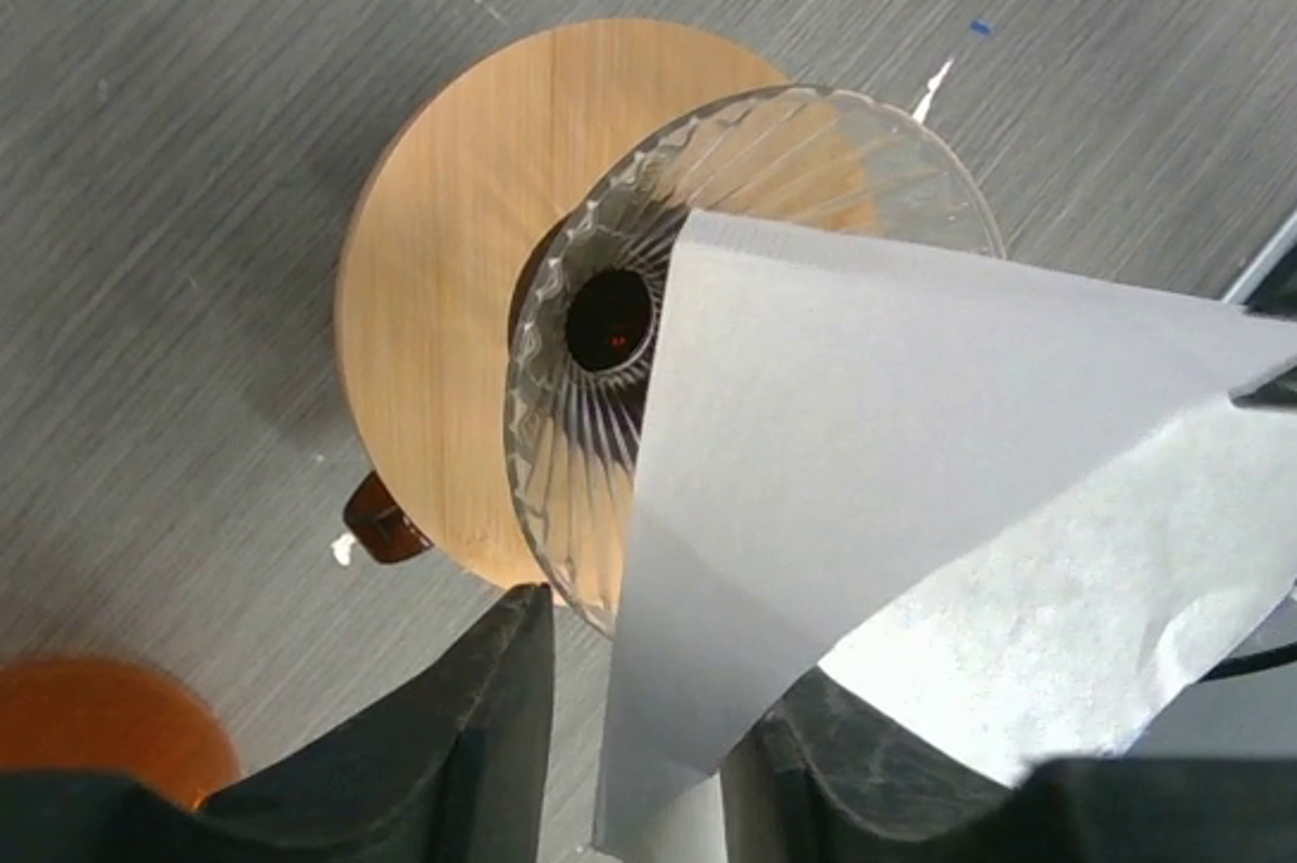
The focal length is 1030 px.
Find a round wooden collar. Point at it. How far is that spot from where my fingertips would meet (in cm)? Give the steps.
Where the fingertips would meet: at (628, 606), depth ≈ 14.9 cm
Round wooden collar: at (494, 160), depth ≈ 19.1 cm
Ahead = object depth - fingertip depth = 19.1 - 14.9 = 4.2 cm
Right of the fingertips ≈ -2.6 cm
Down from the fingertips ≈ -7.8 cm
Distance = √(ahead² + right² + down²) = √(4.2² + (-2.6)² + (-7.8)²) = 9.2 cm
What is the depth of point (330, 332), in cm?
27.8
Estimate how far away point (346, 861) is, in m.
0.046
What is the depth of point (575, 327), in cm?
22.3
